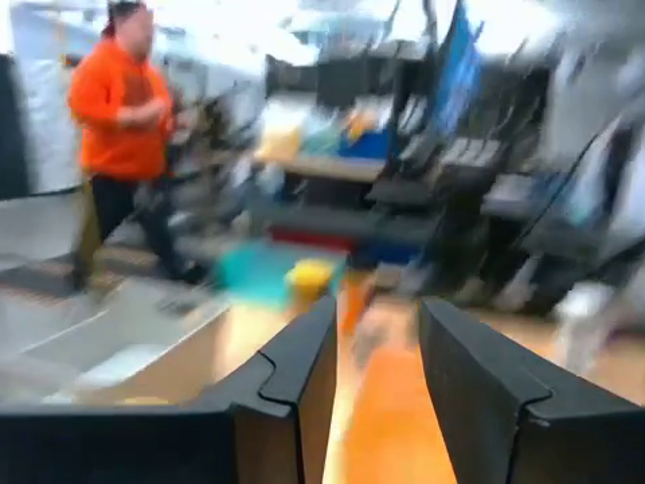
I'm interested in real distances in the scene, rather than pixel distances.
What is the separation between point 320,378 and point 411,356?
35.6cm

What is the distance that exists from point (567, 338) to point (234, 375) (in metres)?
0.560

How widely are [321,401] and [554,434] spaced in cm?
4.6

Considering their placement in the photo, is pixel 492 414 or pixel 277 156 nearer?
pixel 492 414

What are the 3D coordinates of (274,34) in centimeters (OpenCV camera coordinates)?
(-42.8, -186.9, 393.3)

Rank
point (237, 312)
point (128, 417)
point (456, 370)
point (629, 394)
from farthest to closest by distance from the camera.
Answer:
point (237, 312) > point (629, 394) > point (456, 370) > point (128, 417)

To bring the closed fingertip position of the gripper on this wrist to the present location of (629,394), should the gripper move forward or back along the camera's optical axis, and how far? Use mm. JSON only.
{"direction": "forward", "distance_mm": 400}

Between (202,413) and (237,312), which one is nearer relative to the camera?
(202,413)

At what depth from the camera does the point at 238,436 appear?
0.038 meters

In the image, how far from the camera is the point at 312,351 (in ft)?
0.249

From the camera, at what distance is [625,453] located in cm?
4.0

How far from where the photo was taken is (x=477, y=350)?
2.94 inches

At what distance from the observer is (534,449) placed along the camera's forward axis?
0.056 meters

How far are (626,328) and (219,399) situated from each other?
835 millimetres

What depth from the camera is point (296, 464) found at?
65mm

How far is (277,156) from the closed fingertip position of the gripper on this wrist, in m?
2.334

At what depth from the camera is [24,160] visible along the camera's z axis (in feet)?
14.083

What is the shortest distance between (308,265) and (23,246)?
3528mm

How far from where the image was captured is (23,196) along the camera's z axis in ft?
14.272

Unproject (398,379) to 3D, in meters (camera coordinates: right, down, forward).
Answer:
(0.074, 0.134, 0.419)

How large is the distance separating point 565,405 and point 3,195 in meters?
5.181

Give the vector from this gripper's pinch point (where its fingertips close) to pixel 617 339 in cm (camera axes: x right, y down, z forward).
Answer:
(45.4, 13.4, 56.1)

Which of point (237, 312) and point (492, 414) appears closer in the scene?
point (492, 414)

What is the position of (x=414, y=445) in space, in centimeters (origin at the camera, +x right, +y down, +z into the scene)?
(8.2, 18.0, 38.0)

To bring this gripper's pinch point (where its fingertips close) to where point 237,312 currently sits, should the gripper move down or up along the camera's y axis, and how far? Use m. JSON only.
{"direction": "down", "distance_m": 0.083}

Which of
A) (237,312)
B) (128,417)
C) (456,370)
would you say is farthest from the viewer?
(237,312)

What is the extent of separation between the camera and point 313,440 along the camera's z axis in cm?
7.6
